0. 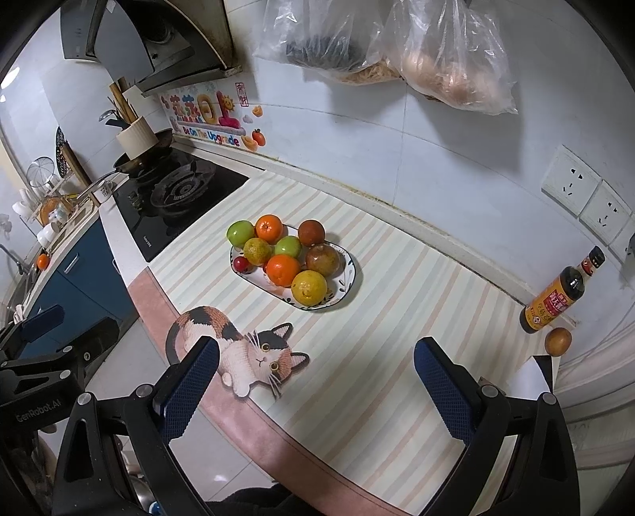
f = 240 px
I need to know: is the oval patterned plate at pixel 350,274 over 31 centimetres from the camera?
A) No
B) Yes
B
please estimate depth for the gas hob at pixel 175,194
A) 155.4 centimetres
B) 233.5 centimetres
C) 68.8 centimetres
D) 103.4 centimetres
C
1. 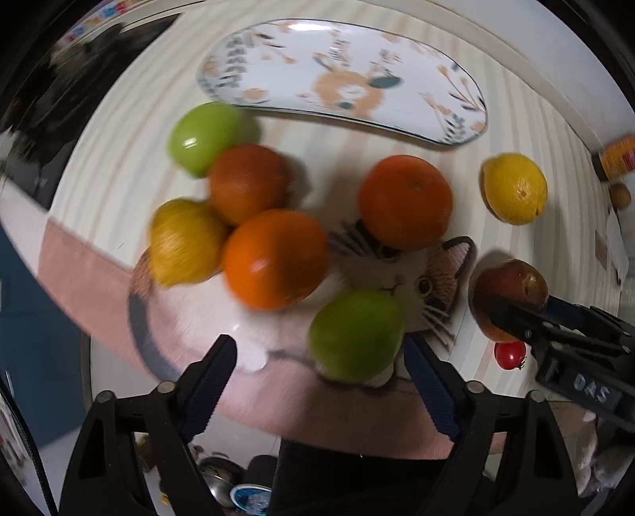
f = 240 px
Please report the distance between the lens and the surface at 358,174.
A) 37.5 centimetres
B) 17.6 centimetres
B
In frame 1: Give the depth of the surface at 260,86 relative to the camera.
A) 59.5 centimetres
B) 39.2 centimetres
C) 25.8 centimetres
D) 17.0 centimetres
D
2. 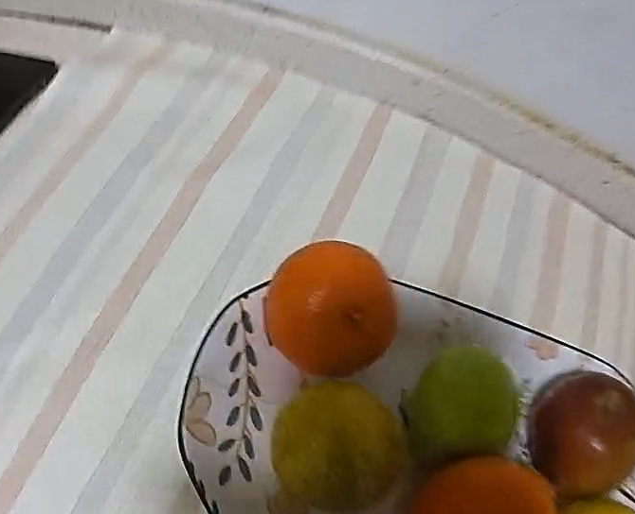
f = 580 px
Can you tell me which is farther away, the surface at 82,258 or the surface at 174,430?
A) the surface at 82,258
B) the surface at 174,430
A
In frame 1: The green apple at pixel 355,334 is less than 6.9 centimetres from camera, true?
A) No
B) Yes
A
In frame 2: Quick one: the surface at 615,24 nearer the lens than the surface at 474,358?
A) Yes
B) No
B
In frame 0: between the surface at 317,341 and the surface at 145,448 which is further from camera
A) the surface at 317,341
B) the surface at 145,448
A
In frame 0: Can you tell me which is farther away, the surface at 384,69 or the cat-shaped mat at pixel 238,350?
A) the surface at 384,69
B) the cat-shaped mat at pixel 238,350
B
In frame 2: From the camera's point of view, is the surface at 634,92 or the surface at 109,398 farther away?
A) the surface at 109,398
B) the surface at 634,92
B
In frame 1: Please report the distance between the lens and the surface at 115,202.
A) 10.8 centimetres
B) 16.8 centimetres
B
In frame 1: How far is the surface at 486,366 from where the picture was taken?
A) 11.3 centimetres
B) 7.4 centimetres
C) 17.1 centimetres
C
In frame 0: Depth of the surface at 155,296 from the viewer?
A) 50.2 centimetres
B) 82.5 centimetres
A
